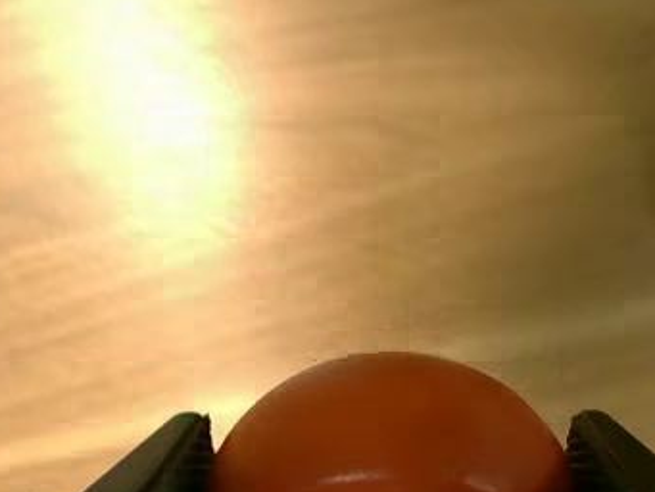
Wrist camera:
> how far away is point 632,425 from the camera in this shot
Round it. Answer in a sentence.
Seen from the camera, point 632,425 lies at a depth of 29 centimeters.
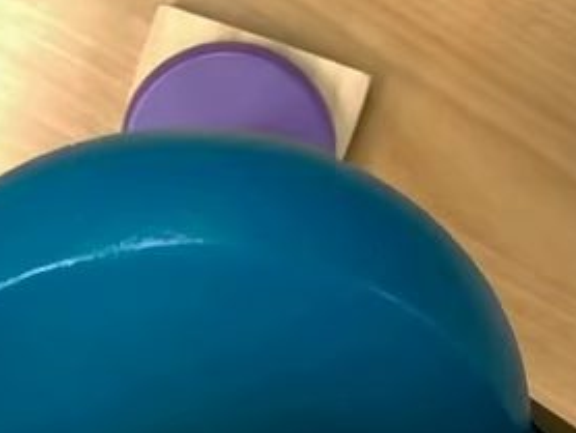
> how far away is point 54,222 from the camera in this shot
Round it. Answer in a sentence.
Seen from the camera, point 54,222 lies at a depth of 6 centimeters.
